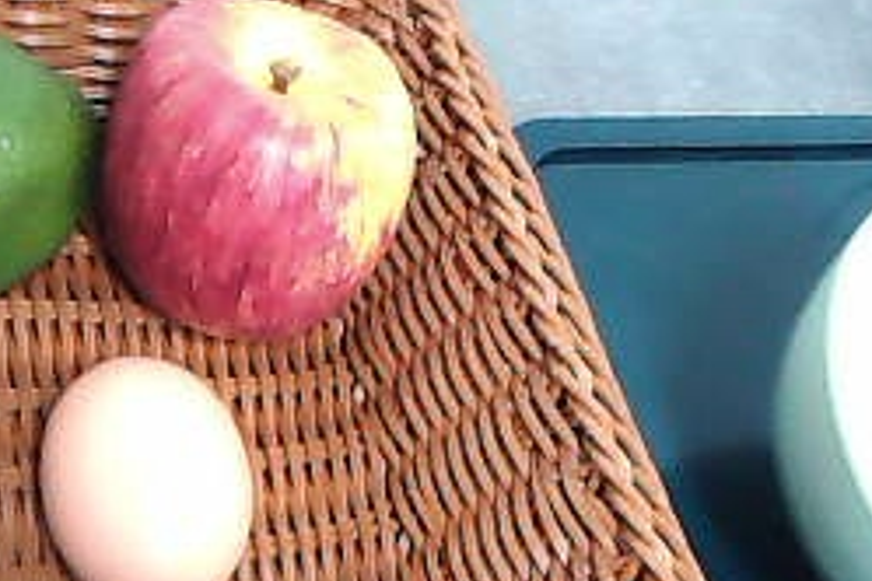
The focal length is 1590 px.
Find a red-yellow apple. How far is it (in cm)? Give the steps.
Position in the image: (260, 117)
Endpoints: (201, 328), (306, 12)
Span in the image = √((306 - 201)² + (328 - 12)²) = 333 px
Actual span ≈ 7.5 cm
Distance = focal length × actual span / span in the image = 1590 × 7.5 / 333 = 35.8 cm
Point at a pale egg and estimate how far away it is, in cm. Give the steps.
Position in the image: (145, 460)
Endpoints: (40, 486), (250, 486)
Span in the image = 250 - 40 = 210 px
Actual span ≈ 4.4 cm
Distance = focal length × actual span / span in the image = 1590 × 4.4 / 210 = 33.3 cm
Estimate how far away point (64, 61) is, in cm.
40.1
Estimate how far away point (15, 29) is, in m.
0.392
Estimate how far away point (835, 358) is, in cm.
35.8
